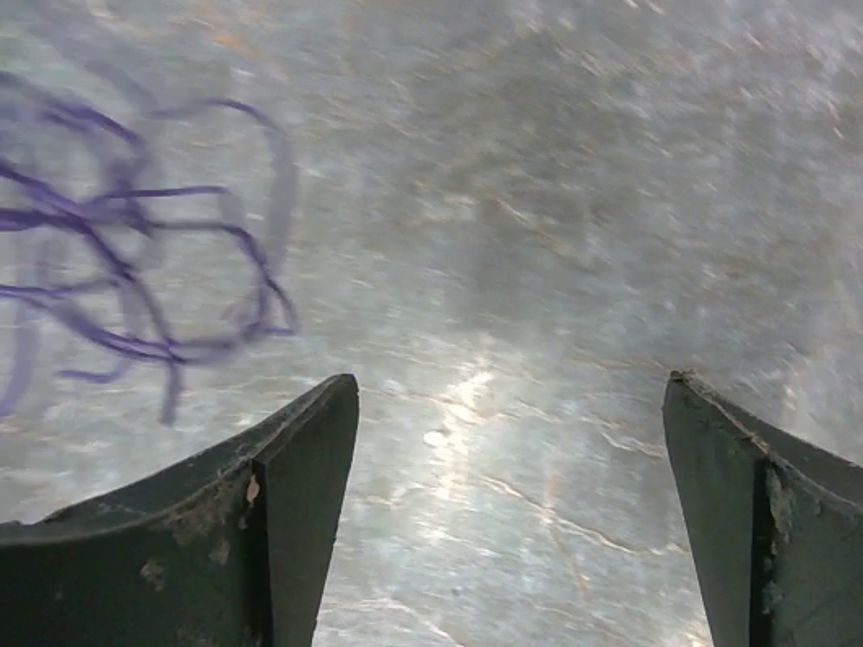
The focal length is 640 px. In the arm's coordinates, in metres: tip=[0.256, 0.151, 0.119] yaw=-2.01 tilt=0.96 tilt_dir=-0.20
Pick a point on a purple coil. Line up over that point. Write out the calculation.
Purple coil: pixel (41, 218)
Spot straight below the gripper: (595, 369)
Gap right in the image ≈ -0.302 m
Gap up in the image ≈ 0.079 m
Image right, in the arm's axes = (cos(yaw), sin(yaw)) = (cos(-2.01), sin(-2.01)) = (-0.425, -0.905)
Image up, in the arm's axes = (-sin(yaw), cos(yaw)) = (0.905, -0.425)
Move = gap right × image right + gap up × image up = -0.302 × (-0.425, -0.905) + 0.079 × (0.905, -0.425) = (0.200, 0.240) m
Target = tip + move = (0.256, 0.151) + (0.200, 0.240) = (0.456, 0.391) m
Distance to move = √(0.200² + 0.240²) = 0.312 m
Lined up before moving (within 0.02 m)? 0.312 ≥ 0.02, so no
